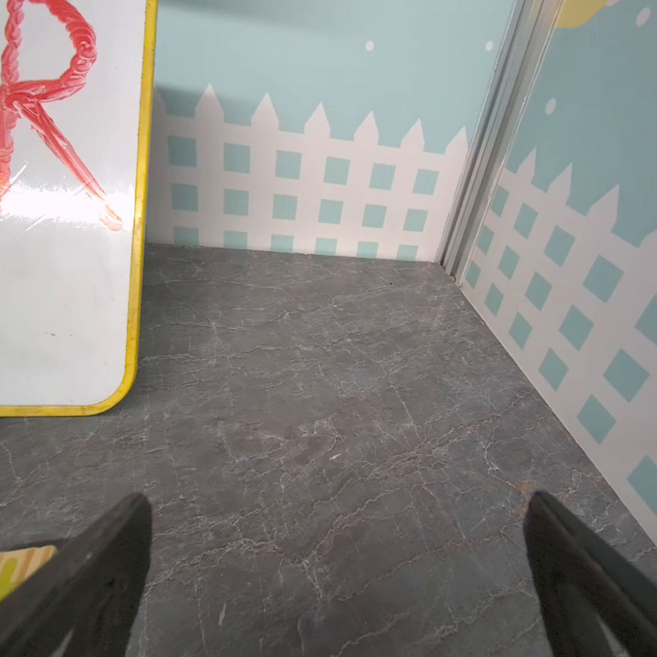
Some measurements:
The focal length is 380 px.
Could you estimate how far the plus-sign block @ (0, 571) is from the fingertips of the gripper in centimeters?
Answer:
About 17.0 centimetres.
